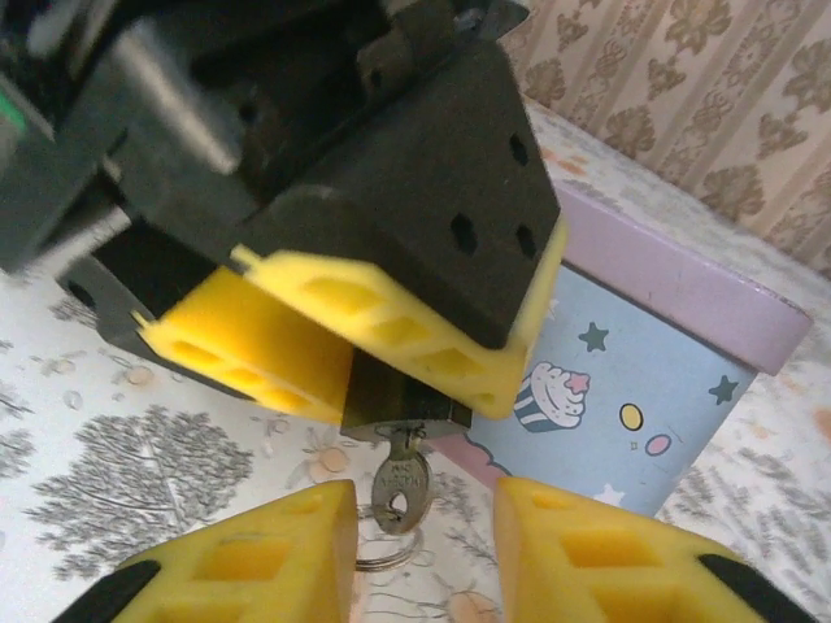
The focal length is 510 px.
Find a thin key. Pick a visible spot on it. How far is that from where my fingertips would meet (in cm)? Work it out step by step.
Where the fingertips would meet: at (425, 504), depth ≈ 9.3 cm
Thin key: at (403, 476), depth ≈ 10.3 cm
Ahead = object depth − fingertip depth = 10.3 − 9.3 = 1.0 cm
Right of the fingertips ≈ -0.4 cm
Down from the fingertips ≈ -0.2 cm
Distance = √(ahead² + right² + down²) = √(1.0² + (-0.4)² + (-0.2)²) = 1.1 cm
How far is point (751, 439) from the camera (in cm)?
28.0
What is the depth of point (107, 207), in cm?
7.3
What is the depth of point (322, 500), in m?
0.081
